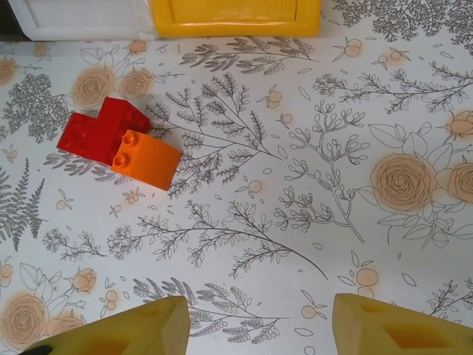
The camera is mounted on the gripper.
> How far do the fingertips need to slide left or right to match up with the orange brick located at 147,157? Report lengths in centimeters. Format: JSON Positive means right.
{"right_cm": -7.6}
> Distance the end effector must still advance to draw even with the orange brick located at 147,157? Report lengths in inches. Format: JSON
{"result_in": 5.3}
